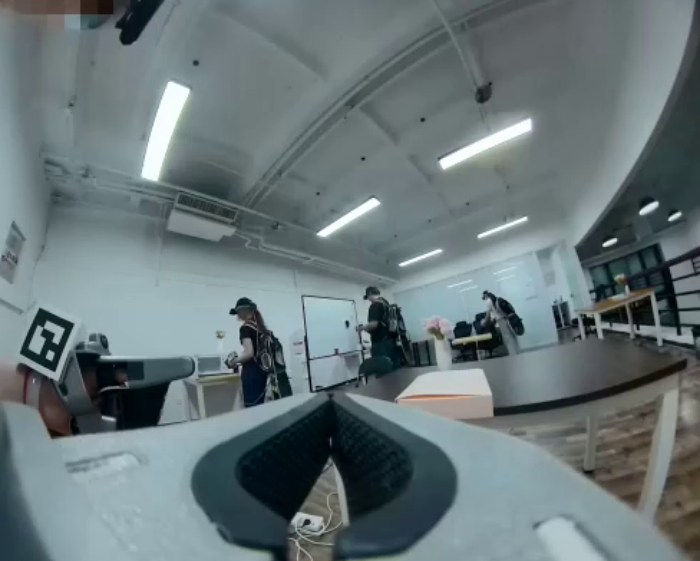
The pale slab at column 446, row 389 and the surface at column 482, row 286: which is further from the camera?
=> surface at column 482, row 286
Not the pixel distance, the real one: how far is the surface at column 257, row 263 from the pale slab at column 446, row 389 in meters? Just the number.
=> 4.17
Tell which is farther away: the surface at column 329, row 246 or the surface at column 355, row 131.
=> surface at column 329, row 246
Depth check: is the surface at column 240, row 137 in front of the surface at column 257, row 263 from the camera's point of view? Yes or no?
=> Yes.
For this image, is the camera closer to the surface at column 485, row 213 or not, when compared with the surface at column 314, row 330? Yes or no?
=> No.
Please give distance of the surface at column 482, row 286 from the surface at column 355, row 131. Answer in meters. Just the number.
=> 4.96
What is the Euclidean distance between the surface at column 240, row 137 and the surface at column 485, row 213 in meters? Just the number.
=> 5.73
